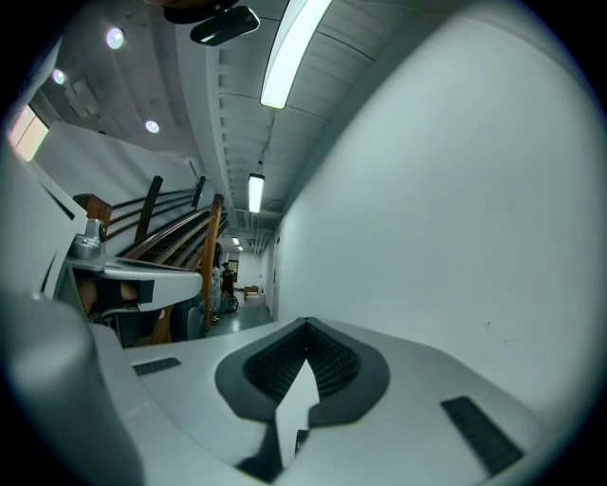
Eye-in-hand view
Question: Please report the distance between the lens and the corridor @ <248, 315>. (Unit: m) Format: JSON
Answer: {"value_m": 3.5}

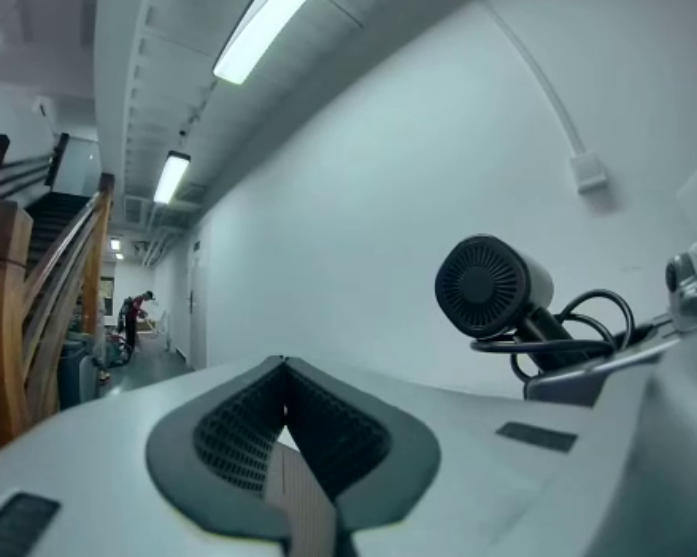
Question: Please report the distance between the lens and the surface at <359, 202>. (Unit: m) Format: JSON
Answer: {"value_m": 1.1}

